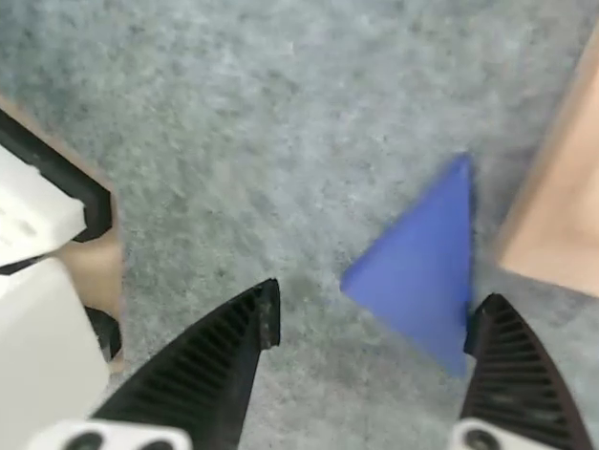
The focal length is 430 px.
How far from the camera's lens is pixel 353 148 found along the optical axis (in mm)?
108

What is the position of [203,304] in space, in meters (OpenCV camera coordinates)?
(-0.031, 0.026, 0.142)

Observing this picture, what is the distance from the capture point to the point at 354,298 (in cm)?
12.5

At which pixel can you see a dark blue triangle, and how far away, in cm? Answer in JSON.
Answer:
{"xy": [422, 271], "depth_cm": 11.8}

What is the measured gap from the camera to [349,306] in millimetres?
132

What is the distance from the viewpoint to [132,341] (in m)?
0.156

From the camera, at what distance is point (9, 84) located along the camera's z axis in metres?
0.118

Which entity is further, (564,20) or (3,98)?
(3,98)

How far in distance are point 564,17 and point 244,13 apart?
6.8cm

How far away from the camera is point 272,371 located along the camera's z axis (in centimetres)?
15.1

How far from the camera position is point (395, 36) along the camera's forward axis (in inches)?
3.70

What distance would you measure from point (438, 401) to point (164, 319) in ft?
0.315

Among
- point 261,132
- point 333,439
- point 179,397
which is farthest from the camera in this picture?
point 333,439

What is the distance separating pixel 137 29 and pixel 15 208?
0.197 ft

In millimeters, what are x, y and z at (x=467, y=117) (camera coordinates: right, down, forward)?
(39, -25, 99)

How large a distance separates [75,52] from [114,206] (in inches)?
1.74

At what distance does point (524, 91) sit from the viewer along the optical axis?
0.094 meters

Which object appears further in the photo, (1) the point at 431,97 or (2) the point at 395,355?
(2) the point at 395,355
